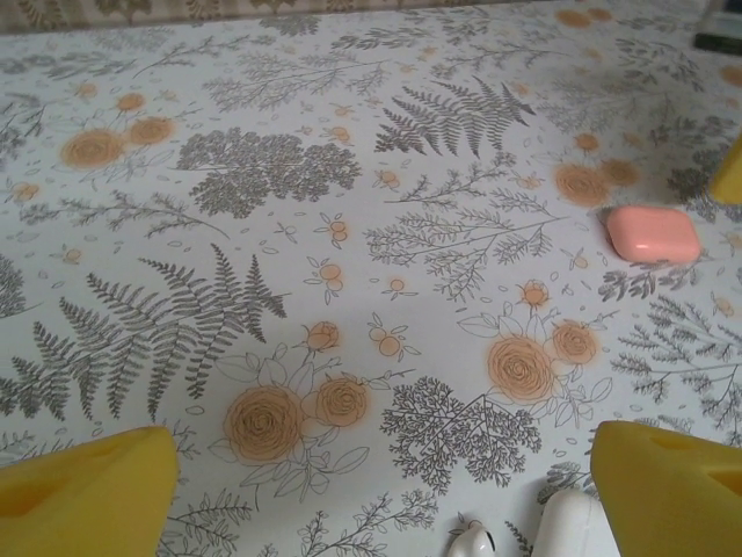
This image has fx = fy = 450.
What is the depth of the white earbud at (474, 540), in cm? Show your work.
Actual size ≈ 1.8 cm
Edge pixels: (453, 540), (493, 540)
Size in the image = 493 - 453 = 40 px
Depth = focal length × actual size / size in the image = 450 × 1.8 / 40 = 20.2 cm
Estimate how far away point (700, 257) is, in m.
0.328
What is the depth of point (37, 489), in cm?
6.7
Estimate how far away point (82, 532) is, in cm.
6.4
